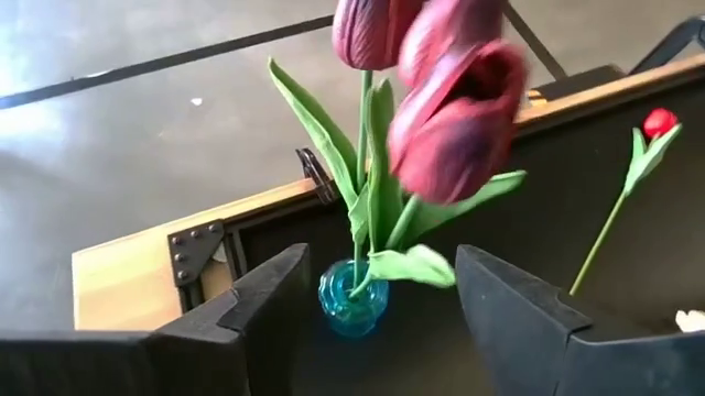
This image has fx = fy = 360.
Input: In the camera's image, would moving the flower near (x=662, y=120) straight to the left head it toward the red tulip near (x=370, y=21)?
Output: yes
Input: Scanning the photo from the right edge inward, does the red tulip near (x=370, y=21) show up later than the flower near (x=662, y=120)?
Output: yes
Input: If a portrait-mode effect kept the foreground crisp and blurred the background, which of the green stem near (x=622, y=196) or the red tulip near (x=370, y=21) would end up sharper?
Output: the red tulip
Input: If this photo were printed on thin paper and viewed through the back against a light, would the dark pink tulip near (x=452, y=131) appear to the left or right of the green stem near (x=622, y=196)?
Output: right
Input: If you rotated this photo by 180 degrees, would the dark pink tulip near (x=452, y=131) be the lower of the two, compared with the green stem near (x=622, y=196)?
Output: yes
Input: Which way, left or right in the camera's view, would the green stem near (x=622, y=196) move if kicked on the side turned away from the dark pink tulip near (x=452, y=131)?
Output: left
